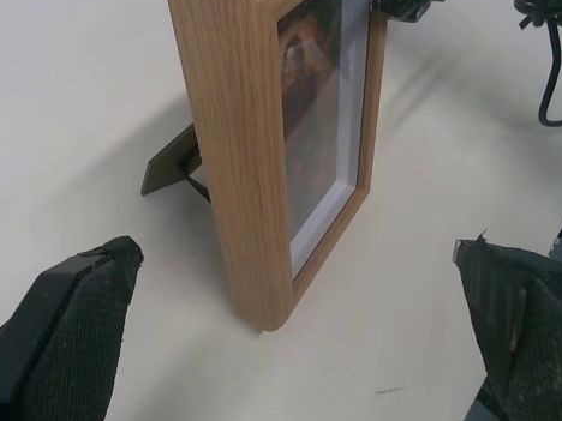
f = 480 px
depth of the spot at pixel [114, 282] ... 89 mm
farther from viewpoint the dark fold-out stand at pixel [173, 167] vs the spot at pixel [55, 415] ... The dark fold-out stand at pixel [173, 167]
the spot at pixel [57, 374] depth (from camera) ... 64 mm
